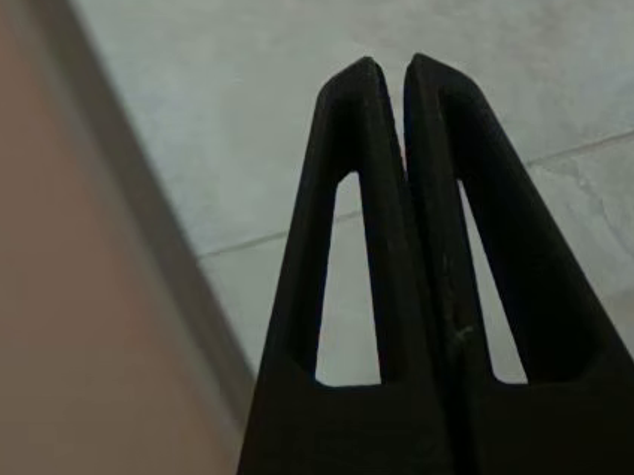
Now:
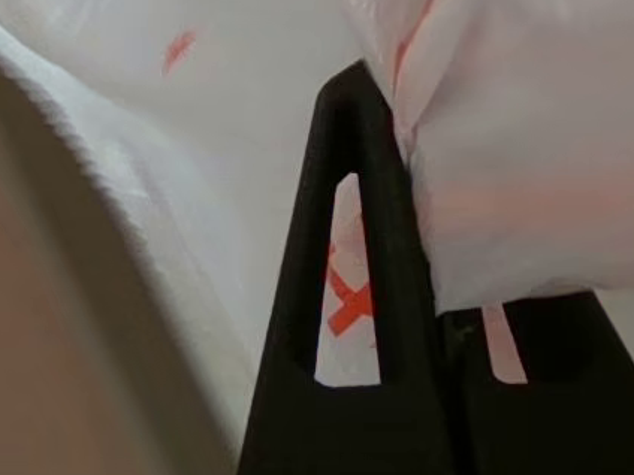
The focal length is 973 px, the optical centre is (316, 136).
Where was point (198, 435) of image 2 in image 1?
[104, 140]
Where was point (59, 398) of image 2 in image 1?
[3, 92]
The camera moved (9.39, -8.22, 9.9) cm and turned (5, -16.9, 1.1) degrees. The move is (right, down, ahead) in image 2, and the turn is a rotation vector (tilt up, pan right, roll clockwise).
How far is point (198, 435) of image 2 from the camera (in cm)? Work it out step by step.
Same point in image 1: (104, 140)
Lens distortion: small
Without the rotation = (104, 140) rotated by (-5, 16.9, -1.1) degrees = (395, 226)
Disparity in y = 226 - 435 = -209 px
Pixels from centre = 226 - 136 = 90 px
Depth = (focal length × move down - pixels from centre × move ahead) / disparity = (973 × (-8.22) - 90 × 9.9) / (-209) = (-7998.06 - 891) / (-209) = -8889.06 / (-209) = 42.5 cm
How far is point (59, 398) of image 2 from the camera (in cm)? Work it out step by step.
Same point in image 1: (3, 92)
Lens distortion: small
Without the rotation = (3, 92) rotated by (-5, 16.9, -1.1) degrees = (300, 181)
Disparity in x = 300 - 59 = 241 px
Pixels from centre = 300 - 316 = -16 px
Depth = (focal length × move right - pixels from centre × move ahead) / disparity = (973 × 9.39 - (-16) × 9.9) / 241 = (9136.47 - (-158.4)) / 241 = 9294.87 / 241 = 38.6 cm
